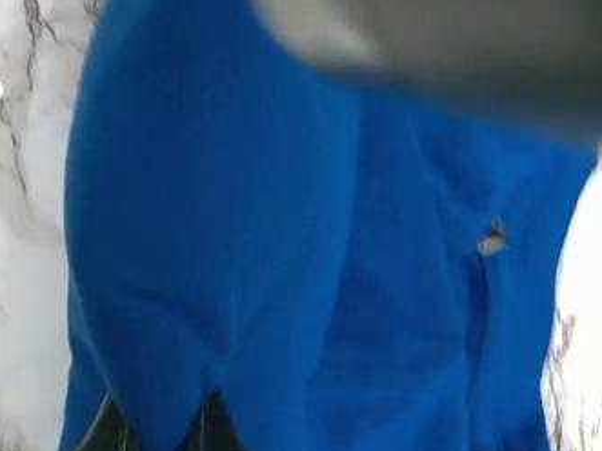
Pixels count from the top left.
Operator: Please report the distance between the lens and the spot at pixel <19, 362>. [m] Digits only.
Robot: 0.187
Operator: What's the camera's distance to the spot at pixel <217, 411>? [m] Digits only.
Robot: 0.113
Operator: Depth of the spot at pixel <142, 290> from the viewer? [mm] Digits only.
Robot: 118
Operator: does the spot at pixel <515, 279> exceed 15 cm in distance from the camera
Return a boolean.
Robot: true
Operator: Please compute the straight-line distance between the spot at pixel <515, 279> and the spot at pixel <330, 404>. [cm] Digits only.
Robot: 7.2
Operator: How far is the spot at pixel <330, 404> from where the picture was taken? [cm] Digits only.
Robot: 20.3
